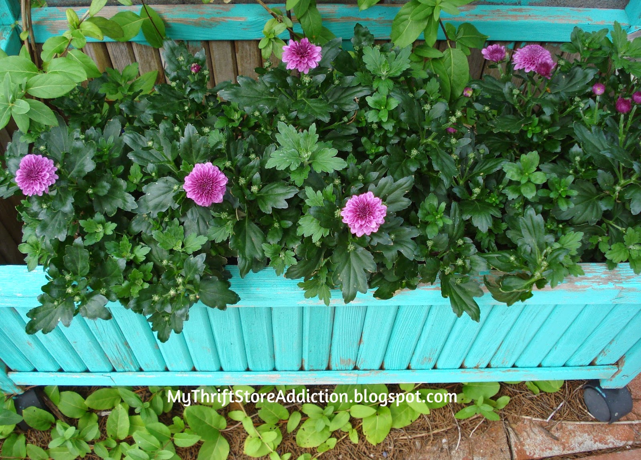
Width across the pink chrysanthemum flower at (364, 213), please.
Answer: Best guess: 1.7 inches.
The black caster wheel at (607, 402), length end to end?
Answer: 3.1 inches end to end.
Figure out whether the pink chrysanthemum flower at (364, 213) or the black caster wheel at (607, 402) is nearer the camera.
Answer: The pink chrysanthemum flower, by the look of it.
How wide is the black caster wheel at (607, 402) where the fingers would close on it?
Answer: Just about 2.1 inches.
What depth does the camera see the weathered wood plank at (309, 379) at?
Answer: Approximately 36.5 inches.
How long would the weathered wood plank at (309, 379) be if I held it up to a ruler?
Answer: It measures roughly 34.8 inches.
